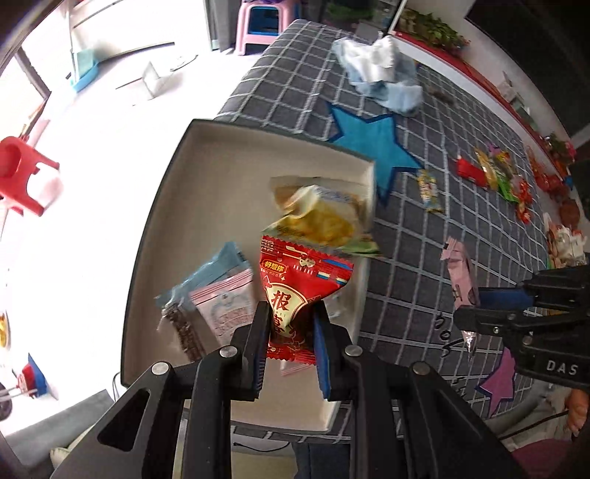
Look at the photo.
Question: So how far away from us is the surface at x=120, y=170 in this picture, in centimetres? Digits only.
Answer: 78.8

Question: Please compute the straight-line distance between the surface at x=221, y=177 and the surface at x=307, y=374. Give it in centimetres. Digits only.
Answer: 21.4

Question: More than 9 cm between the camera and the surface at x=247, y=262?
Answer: Yes

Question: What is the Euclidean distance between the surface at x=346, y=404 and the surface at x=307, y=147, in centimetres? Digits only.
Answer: 27.8

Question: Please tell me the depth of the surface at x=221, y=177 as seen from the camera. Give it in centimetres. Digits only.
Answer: 22.1

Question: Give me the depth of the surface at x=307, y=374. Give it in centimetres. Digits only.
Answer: 19.1

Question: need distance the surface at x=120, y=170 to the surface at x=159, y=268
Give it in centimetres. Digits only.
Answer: 97.5

